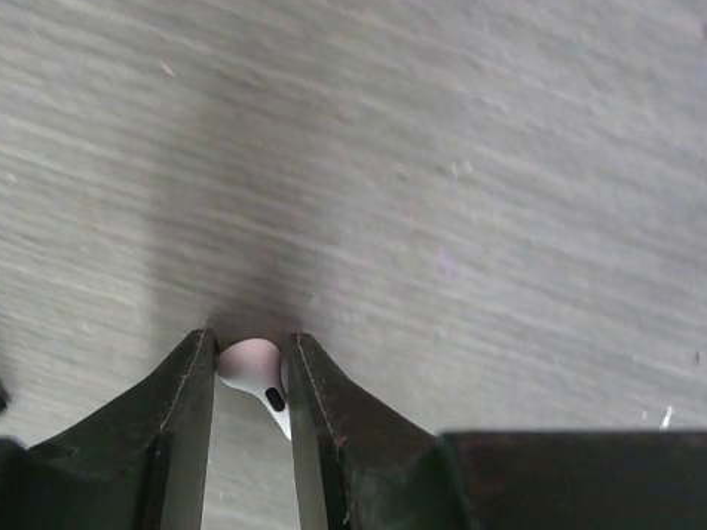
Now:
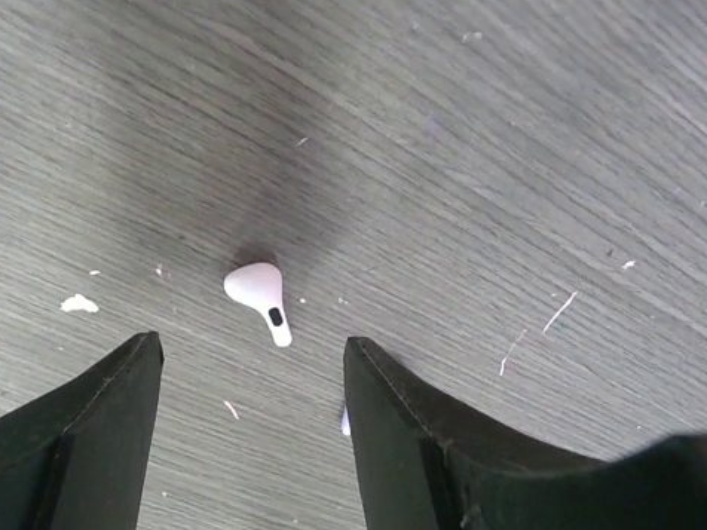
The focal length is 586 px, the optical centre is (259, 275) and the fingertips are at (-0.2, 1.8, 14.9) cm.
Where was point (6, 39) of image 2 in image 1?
[19, 261]
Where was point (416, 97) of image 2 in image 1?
[421, 238]
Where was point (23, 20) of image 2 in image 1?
[32, 242]
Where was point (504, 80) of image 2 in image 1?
[508, 203]
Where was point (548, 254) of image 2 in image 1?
[622, 371]
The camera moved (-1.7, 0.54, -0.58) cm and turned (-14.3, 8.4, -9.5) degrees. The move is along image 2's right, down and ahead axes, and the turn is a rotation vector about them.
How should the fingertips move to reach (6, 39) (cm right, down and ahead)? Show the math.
Same point in image 1: (19, 261)
Lens distortion: small
Corrected for the turn = (19, 261) rotated by (14.3, -8.4, 9.5) degrees = (-84, 51)
Parallax in x = -84 - 6 = -90 px
Pixels from centre = -84 - 259 = -343 px
Depth = (focal length × move right - pixels from centre × move ahead) / parallax = (586 × (-1.7) - (-343) × (-0.58)) / (-90) = (-996.2 - 198.94) / (-90) = -1195.14 / (-90) = 13.3 cm
Right of the camera = (x - centre x) × depth / focal length = (6 - 259) × 13.3 / 586 = -5.7 cm
Down from the camera = (y - centre y) × depth / focal length = (39 - 275) × 13.3 / 586 = -5.4 cm
From the fingertips = (right, down, depth) - fingertips = (-5.7, -5.4, 13.3) - (-0.2, 1.8, 14.9) = (-5.5, -7.2, -1.6) cm
Would the fingertips close on that exact spot? no
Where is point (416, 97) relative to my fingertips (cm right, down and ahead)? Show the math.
Same point in image 1: (421, 238)
Lens distortion: small
Corrected for the turn = (421, 238) rotated by (14.3, -8.4, 9.5) degrees = (352, 111)
Parallax in x = 352 - 416 = -64 px
Pixels from centre = 352 - 259 = 93 px
Depth = (focal length × move right - pixels from centre × move ahead) / parallax = (586 × (-1.7) - 93 × (-0.58)) / (-64) = (-996.2 - (-53.94)) / (-64) = -942.26 / (-64) = 14.7 cm
Right of the camera = (x - centre x) × depth / focal length = (416 - 259) × 14.7 / 586 = 3.9 cm
Down from the camera = (y - centre y) × depth / focal length = (97 - 275) × 14.7 / 586 = -4.5 cm
From the fingertips = (right, down, depth) - fingertips = (3.9, -4.5, 14.7) - (-0.2, 1.8, 14.9) = (4.1, -6.3, -0.2) cm
Would the fingertips close on that exact spot? no
